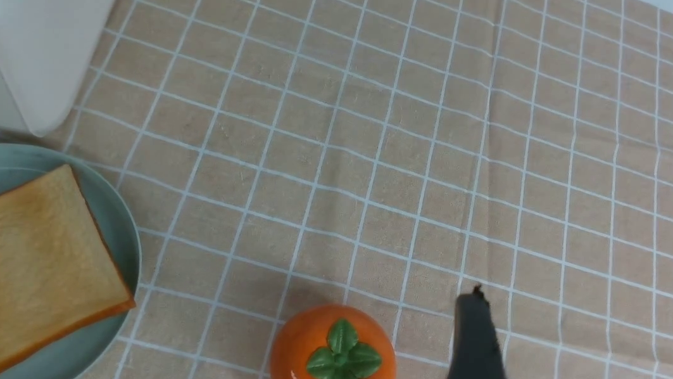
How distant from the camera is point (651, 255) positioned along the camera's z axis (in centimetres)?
54.7

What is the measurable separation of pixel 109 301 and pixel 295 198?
0.549 ft

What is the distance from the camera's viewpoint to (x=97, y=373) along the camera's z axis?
40.9 cm

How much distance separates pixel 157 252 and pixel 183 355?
0.261 feet

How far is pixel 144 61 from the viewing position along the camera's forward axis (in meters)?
0.507

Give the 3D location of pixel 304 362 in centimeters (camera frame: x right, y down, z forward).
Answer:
(-2.1, 11.5, 38.4)

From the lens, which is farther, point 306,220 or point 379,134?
point 379,134

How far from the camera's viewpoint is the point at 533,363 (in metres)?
0.480

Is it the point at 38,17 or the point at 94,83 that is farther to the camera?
the point at 94,83

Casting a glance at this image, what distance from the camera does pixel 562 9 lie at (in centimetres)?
64.1

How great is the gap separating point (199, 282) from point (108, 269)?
7.3 cm

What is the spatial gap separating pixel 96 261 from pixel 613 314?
435mm

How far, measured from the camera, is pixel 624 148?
0.588 meters

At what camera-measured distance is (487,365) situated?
8.8 centimetres

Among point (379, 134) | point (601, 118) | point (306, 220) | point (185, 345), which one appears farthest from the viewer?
point (601, 118)

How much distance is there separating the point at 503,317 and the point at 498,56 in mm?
274

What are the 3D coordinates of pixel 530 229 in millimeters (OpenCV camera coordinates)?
(182, 38, 529)

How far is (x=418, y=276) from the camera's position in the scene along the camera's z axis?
487 millimetres

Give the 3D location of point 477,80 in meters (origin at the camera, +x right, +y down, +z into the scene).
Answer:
(0.143, -0.111, 0.579)

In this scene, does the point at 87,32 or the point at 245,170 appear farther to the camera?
the point at 245,170

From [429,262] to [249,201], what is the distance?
162 millimetres

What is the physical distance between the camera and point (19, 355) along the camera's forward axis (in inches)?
14.65

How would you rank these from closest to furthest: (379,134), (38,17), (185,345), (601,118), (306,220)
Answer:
1. (38,17)
2. (185,345)
3. (306,220)
4. (379,134)
5. (601,118)
